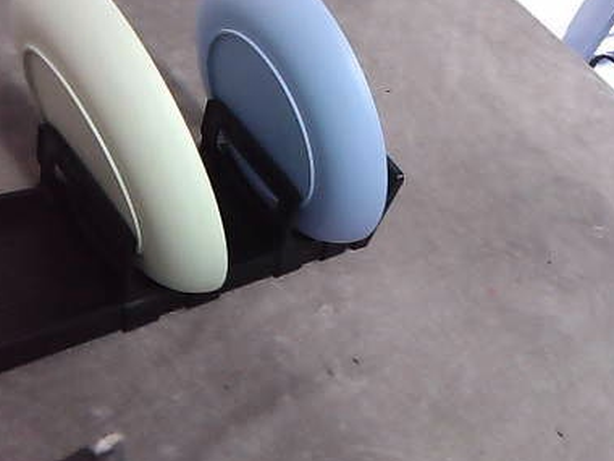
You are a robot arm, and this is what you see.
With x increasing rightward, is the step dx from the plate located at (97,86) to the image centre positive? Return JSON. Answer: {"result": "yes"}
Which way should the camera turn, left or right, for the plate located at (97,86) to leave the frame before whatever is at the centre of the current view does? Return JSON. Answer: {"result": "right"}
